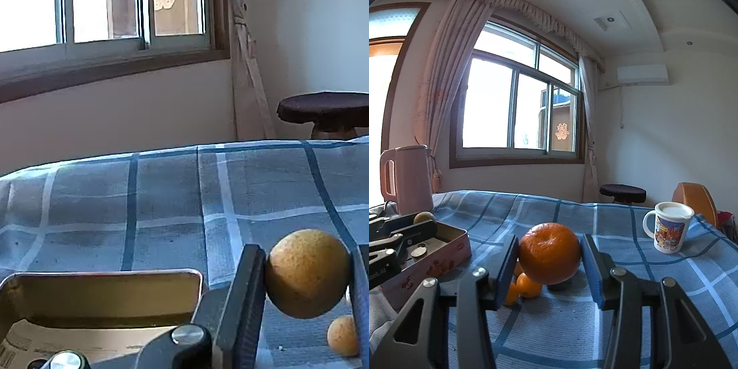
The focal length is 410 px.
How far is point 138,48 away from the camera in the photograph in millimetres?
1904

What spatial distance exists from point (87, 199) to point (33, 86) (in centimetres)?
102.0

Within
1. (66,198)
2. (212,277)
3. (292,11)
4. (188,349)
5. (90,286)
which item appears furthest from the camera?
(292,11)

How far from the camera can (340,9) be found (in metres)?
2.293

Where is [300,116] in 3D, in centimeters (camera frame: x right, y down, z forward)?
(61.2, -36.6, 209.9)

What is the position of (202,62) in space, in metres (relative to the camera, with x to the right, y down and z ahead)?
(0.085, -0.686, 2.250)

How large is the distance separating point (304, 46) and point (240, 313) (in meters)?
2.695

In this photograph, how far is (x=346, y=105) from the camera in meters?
2.023

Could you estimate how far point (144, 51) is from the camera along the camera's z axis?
192.6cm

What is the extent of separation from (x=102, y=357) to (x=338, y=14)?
2.584m

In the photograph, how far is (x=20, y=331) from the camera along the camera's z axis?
0.918ft

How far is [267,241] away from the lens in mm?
364

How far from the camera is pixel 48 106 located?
1388mm

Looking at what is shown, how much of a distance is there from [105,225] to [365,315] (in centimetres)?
36.5

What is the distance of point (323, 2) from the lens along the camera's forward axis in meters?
2.334

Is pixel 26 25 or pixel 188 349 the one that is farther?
pixel 26 25

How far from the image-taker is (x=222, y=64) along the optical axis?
243.1 cm

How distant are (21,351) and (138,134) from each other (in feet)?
5.337

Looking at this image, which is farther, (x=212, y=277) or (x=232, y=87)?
(x=232, y=87)

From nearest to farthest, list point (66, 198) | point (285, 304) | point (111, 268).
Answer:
point (285, 304), point (111, 268), point (66, 198)

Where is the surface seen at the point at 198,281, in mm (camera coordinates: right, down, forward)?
(7, 61, 256)

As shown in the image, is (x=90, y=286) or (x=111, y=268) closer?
(x=90, y=286)

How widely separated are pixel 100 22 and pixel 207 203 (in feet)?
4.955
